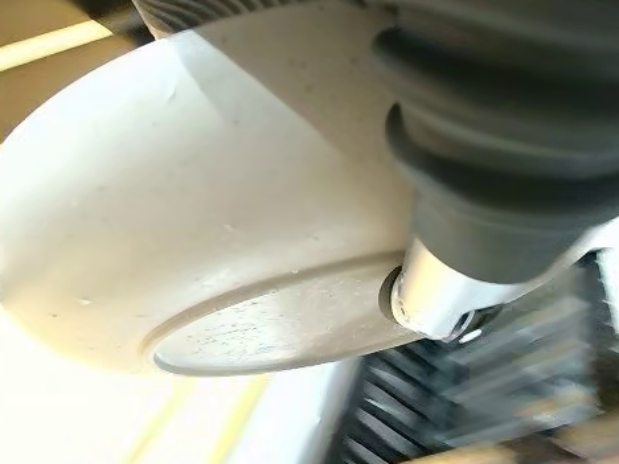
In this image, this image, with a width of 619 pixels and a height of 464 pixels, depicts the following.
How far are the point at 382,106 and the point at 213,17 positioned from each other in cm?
3.8

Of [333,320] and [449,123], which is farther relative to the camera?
[333,320]

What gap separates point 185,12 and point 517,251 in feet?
0.260

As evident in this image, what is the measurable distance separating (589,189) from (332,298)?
8.3 centimetres

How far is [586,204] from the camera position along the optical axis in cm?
6.7

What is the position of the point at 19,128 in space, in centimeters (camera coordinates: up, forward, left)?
(2.6, 10.6, 7.4)

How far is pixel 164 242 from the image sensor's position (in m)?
0.113

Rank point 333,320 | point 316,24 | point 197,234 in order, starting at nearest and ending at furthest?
point 316,24
point 197,234
point 333,320

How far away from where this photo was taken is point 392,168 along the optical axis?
87 mm

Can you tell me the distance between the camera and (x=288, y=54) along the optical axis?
0.266ft

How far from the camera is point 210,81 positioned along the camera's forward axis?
0.282 feet

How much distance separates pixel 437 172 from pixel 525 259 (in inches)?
1.13

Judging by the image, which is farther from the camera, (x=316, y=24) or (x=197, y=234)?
(x=197, y=234)

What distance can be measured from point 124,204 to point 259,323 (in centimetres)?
8.6

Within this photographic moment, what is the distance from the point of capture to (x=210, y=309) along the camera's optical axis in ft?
0.405

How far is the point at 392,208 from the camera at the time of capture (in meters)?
0.090

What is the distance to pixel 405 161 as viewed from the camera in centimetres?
7.3

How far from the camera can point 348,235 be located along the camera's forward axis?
0.096 metres

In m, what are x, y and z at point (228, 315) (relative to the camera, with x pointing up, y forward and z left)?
(-0.033, 0.162, 0.032)

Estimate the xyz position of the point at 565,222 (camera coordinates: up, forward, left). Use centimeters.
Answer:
(0.2, 6.9, -4.2)

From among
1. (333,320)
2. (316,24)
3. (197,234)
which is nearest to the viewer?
(316,24)

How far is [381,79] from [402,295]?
65mm

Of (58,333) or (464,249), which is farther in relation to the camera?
(58,333)
